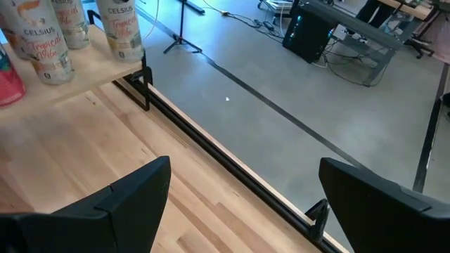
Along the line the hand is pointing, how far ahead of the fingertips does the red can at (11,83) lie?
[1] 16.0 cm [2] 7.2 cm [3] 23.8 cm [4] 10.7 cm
[3]
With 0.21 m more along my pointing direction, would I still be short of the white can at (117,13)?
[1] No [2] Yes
[2]
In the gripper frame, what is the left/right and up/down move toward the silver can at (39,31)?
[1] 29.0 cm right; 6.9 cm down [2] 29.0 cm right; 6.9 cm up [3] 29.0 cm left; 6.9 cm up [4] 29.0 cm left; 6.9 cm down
[3]
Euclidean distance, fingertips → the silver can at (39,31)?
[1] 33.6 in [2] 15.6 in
[2]
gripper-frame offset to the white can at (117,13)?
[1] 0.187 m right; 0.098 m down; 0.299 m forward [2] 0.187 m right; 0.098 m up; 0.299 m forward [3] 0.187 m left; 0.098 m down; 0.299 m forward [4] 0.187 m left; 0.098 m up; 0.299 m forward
[4]
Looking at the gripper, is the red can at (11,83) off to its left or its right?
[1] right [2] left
[2]
